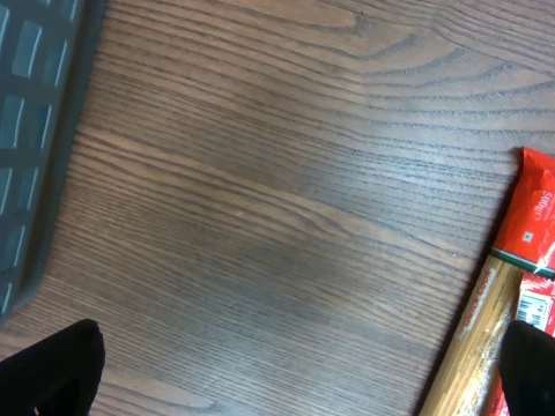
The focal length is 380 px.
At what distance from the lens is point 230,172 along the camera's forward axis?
0.831 ft

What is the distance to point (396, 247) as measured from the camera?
0.246m

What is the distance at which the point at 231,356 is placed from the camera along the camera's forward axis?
266mm

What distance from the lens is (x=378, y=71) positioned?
237 millimetres

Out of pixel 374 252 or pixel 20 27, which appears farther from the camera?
pixel 374 252

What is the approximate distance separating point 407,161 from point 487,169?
0.170ft

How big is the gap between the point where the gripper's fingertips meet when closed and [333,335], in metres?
0.173

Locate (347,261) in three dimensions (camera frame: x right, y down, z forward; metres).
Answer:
(0.047, 0.036, 0.251)

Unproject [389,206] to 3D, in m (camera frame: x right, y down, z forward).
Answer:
(0.074, -0.001, 0.244)

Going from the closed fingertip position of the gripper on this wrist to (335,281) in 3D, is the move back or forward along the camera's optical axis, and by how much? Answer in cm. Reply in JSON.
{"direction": "forward", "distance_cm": 15.8}

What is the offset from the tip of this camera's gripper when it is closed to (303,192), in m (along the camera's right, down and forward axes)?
(0.013, -0.044, 0.154)

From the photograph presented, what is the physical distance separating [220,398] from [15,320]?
0.523ft

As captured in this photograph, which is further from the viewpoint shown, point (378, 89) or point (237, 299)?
point (237, 299)

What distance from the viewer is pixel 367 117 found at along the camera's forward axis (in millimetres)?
241

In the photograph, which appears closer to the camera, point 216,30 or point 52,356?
point 52,356

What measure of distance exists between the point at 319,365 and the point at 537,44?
0.254m

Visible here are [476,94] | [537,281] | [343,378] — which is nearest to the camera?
[537,281]

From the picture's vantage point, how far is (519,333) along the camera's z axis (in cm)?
8.2

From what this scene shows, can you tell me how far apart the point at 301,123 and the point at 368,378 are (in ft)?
0.593

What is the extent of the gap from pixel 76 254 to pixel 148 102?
0.119 metres

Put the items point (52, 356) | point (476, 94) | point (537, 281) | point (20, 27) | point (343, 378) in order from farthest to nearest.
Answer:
point (343, 378), point (476, 94), point (537, 281), point (20, 27), point (52, 356)

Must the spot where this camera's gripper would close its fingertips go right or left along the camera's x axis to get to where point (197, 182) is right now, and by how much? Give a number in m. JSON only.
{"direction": "left", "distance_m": 0.058}

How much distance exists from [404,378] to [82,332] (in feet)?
0.756

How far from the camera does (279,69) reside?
0.244 meters

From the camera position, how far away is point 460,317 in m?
0.246

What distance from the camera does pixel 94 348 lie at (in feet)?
0.302

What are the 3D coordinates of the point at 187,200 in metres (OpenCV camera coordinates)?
(-0.060, -0.005, 0.258)
